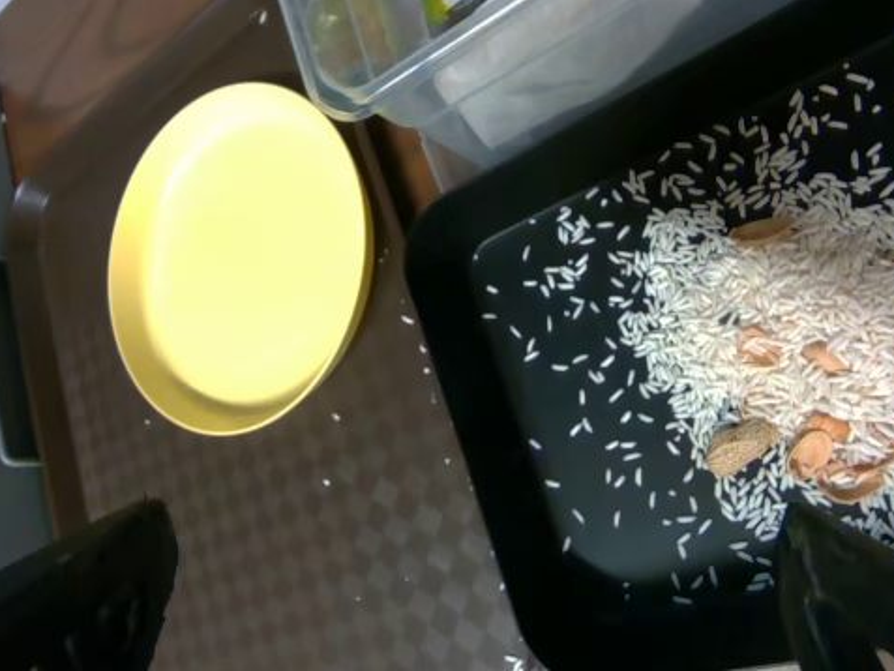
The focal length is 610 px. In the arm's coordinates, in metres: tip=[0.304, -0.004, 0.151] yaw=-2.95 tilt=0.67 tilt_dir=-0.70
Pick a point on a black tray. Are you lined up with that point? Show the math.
Black tray: pixel (501, 418)
Where the gripper would land if lowered vertically: (650, 451)
Gap right in the picture ≈ -0.060 m
Gap up in the picture ≈ 0.011 m
Picture right, in the arm's axes = (cos(yaw), sin(yaw)) = (cos(-2.95), sin(-2.95)) = (-0.982, -0.190)
Picture up, in the arm's axes = (-sin(yaw), cos(yaw)) = (0.190, -0.982)
Move = gap right × picture right + gap up × picture up = -0.060 × (-0.982, -0.190) + 0.011 × (0.190, -0.982) = (0.061, 0.001) m
New position = tip + move = (0.304, -0.004) + (0.061, 0.001) = (0.365, -0.003) m
Distance to move = √(0.061² + 0.001²) = 0.061 m
Lined up (within 0.02 m)? 0.061 ≥ 0.02, so no
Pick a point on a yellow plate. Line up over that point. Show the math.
Yellow plate: pixel (238, 259)
Where the gripper would land if lowered vertically: (650, 451)
Gap right in the picture ≈ -0.215 m
Gap up in the picture ≈ 0.092 m
Picture right, in the arm's axes = (cos(yaw), sin(yaw)) = (cos(-2.95), sin(-2.95)) = (-0.982, -0.190)
Picture up, in the arm's axes = (-sin(yaw), cos(yaw)) = (0.190, -0.982)
Move = gap right × picture right + gap up × picture up = -0.215 × (-0.982, -0.190) + 0.092 × (0.190, -0.982) = (0.229, -0.049) m
New position = tip + move = (0.304, -0.004) + (0.229, -0.049) = (0.533, -0.053) m
Distance to move = √(0.229² + (-0.049)²) = 0.234 m
Lined up to begin with (within 0.02 m)? 0.234 ≥ 0.02, so no
